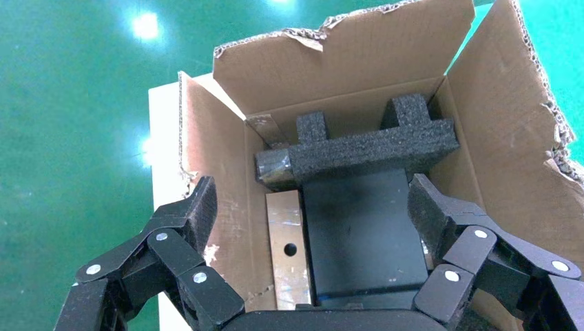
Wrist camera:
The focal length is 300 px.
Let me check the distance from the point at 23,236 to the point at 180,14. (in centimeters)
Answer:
47.2 centimeters
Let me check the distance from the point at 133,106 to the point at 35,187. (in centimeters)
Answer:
23.2 centimeters
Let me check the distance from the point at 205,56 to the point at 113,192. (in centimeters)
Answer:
27.2 centimeters
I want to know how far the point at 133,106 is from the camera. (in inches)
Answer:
19.9 inches
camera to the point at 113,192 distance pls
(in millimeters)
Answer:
496 millimeters
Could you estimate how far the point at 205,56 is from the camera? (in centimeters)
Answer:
49.2 centimeters
